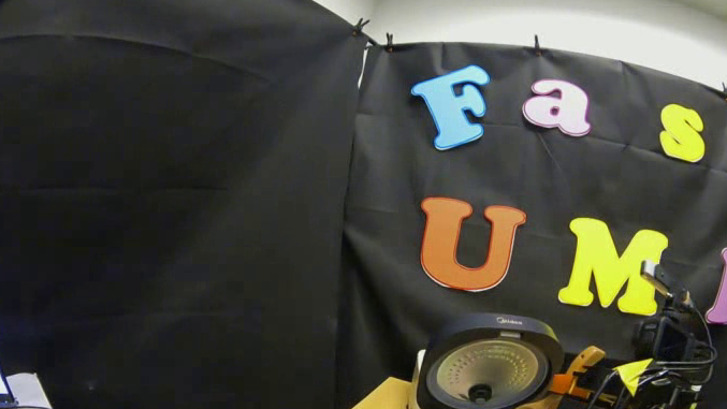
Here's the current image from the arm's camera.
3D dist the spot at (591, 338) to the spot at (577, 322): 73 millimetres.
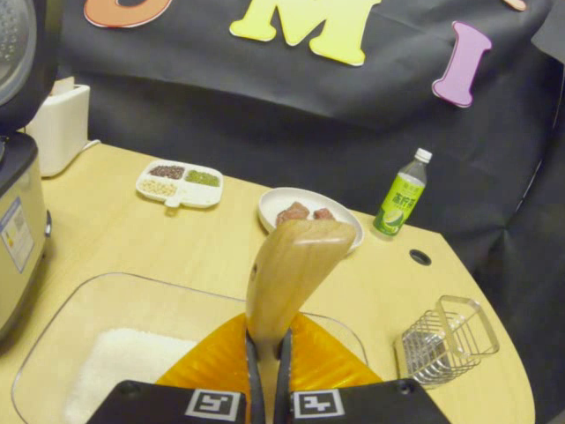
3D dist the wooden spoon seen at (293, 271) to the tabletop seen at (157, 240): 334 millimetres.
